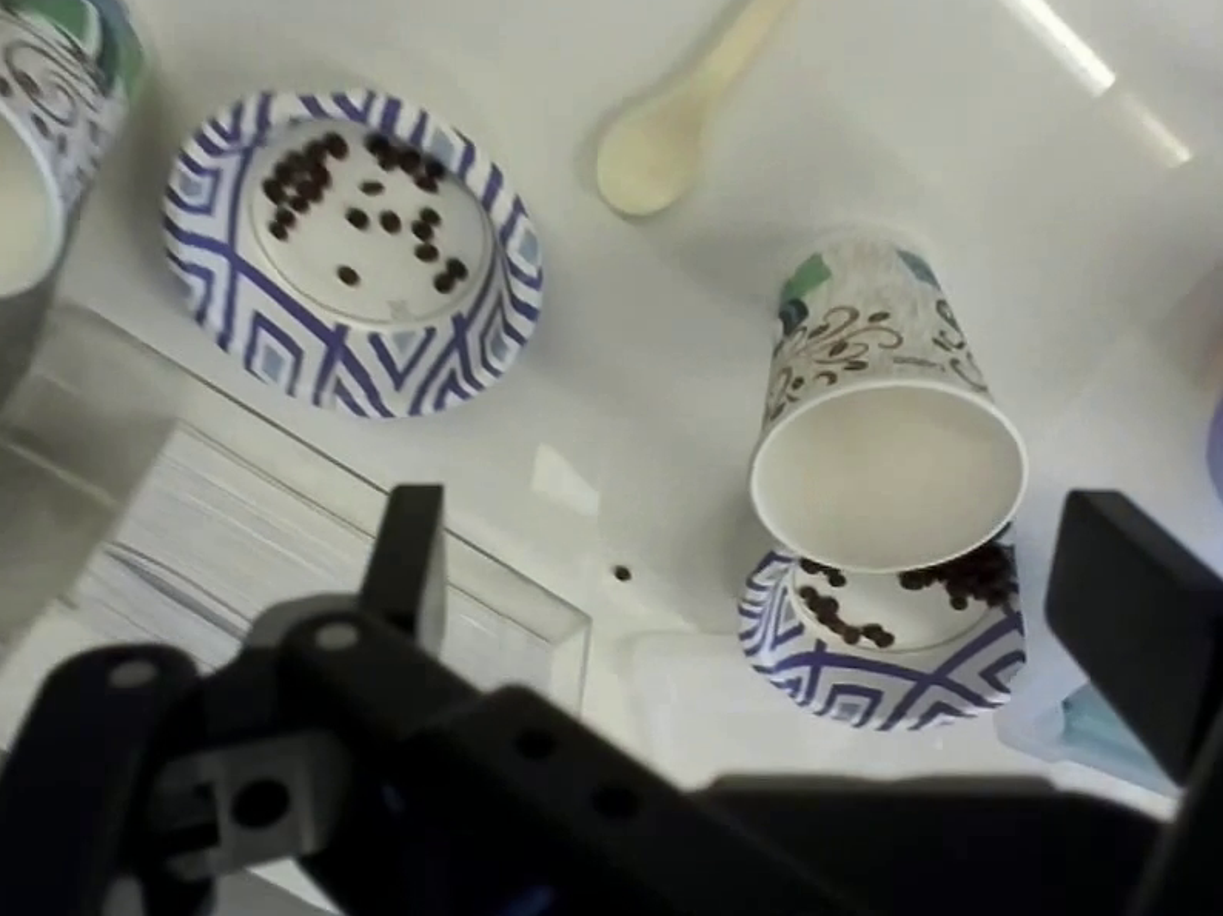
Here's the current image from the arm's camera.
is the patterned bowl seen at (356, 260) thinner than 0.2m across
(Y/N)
Y
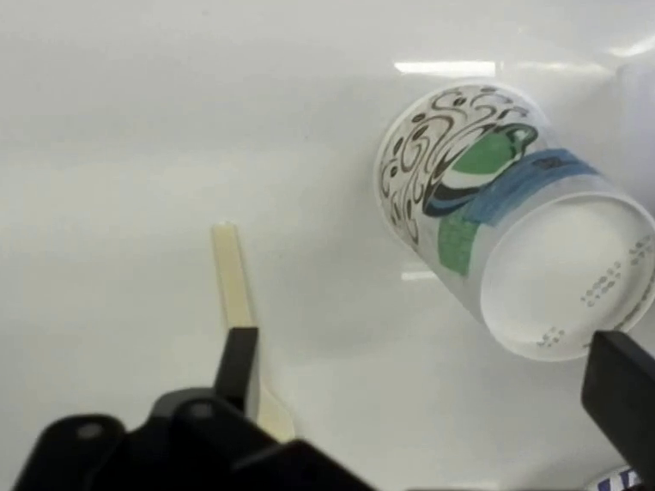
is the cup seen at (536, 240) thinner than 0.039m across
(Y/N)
N
